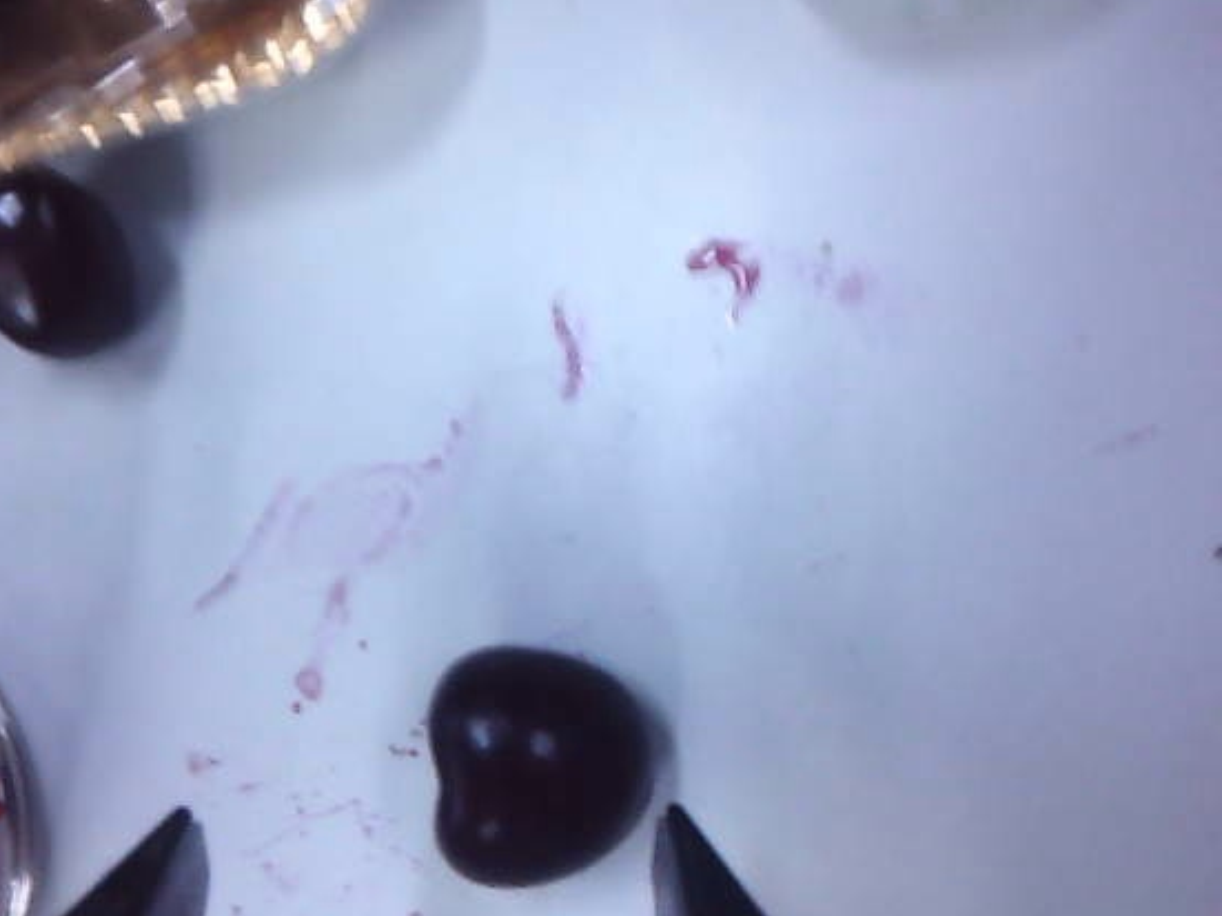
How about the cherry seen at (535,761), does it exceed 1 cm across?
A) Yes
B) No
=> A) Yes
